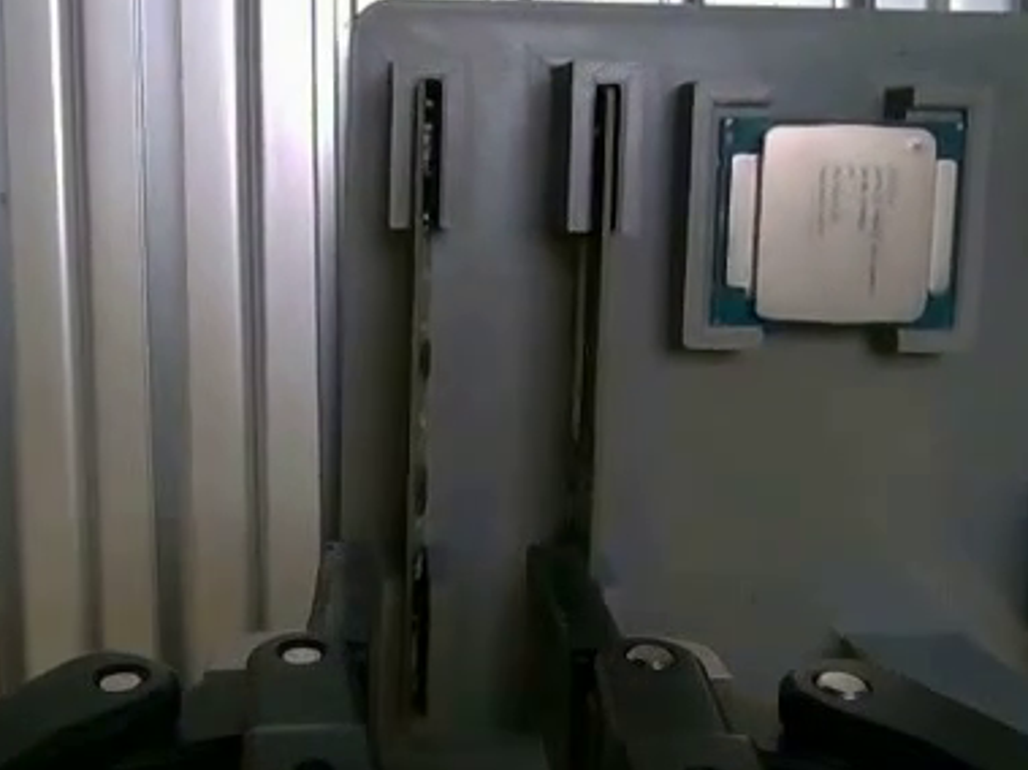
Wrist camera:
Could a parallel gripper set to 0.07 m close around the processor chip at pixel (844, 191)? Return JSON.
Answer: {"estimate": true}
